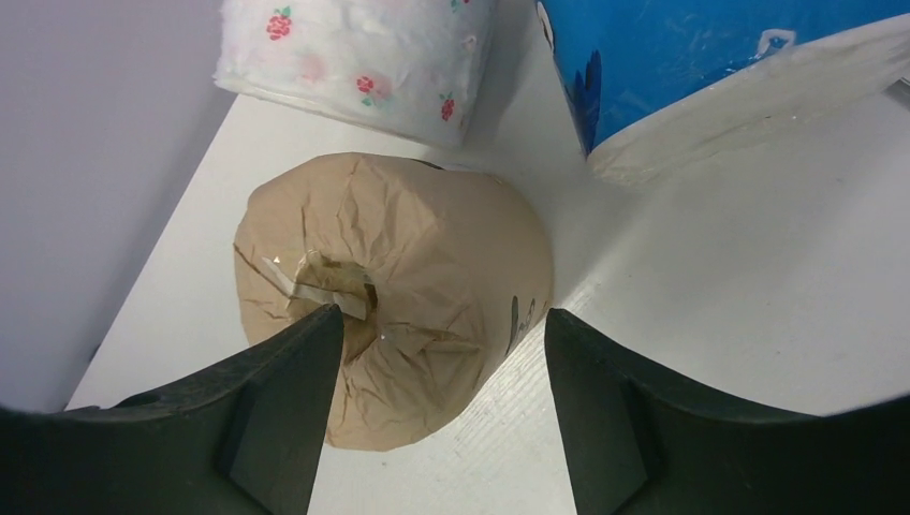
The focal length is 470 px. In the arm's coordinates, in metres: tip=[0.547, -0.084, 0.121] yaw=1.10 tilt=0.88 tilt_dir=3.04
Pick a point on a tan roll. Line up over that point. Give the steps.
Tan roll: at (386, 300)
Spot straight below the gripper: (442, 313)
Error right in the picture ~ -0.015 m
Error up in the picture ~ 0.005 m
Picture right, in the arm's axes = (cos(yaw), sin(yaw)) = (cos(1.10), sin(1.10)) = (0.454, 0.891)
Picture up, in the arm's axes = (-sin(yaw), cos(yaw)) = (-0.891, 0.454)
Move = error right * picture right + error up * picture up = -0.015 * (0.454, 0.891) + 0.005 * (-0.891, 0.454) = (-0.011, -0.011) m
Target = tip + move = (0.547, -0.084) + (-0.011, -0.011) = (0.536, -0.095) m
Distance to move = sqrt((-0.011)**2 + (-0.011)**2) = 0.016 m
Already lined up (within 0.02 m)? 0.016 < 0.02, so yes
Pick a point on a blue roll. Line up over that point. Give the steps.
Blue roll: at (698, 64)
Spot straight below the gripper: (442, 313)
Error right in the picture ~ 0.072 m
Error up in the picture ~ 0.069 m
Picture right, in the arm's axes = (cos(yaw), sin(yaw)) = (cos(1.10), sin(1.10)) = (0.454, 0.891)
Picture up, in the arm's axes = (-sin(yaw), cos(yaw)) = (-0.891, 0.454)
Move = error right * picture right + error up * picture up = 0.072 * (0.454, 0.891) + 0.069 * (-0.891, 0.454) = (-0.029, 0.095) m
Target = tip + move = (0.547, -0.084) + (-0.029, 0.095) = (0.518, 0.011) m
Distance to move = sqrt((-0.029)**2 + 0.095**2) = 0.099 m
Already lined up (within 0.02 m)? 0.099 >= 0.02, so no
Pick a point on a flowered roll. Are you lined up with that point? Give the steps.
Flowered roll: at (354, 54)
Spot straight below the gripper: (442, 313)
Error right in the picture ~ -0.037 m
Error up in the picture ~ 0.089 m
Picture right, in the arm's axes = (cos(yaw), sin(yaw)) = (cos(1.10), sin(1.10)) = (0.454, 0.891)
Picture up, in the arm's axes = (-sin(yaw), cos(yaw)) = (-0.891, 0.454)
Move = error right * picture right + error up * picture up = -0.037 * (0.454, 0.891) + 0.089 * (-0.891, 0.454) = (-0.096, 0.007) m
Target = tip + move = (0.547, -0.084) + (-0.096, 0.007) = (0.451, -0.077) m
Distance to move = sqrt((-0.096)**2 + 0.007**2) = 0.096 m
Lined up (within 0.02 m)? 0.096 >= 0.02, so no
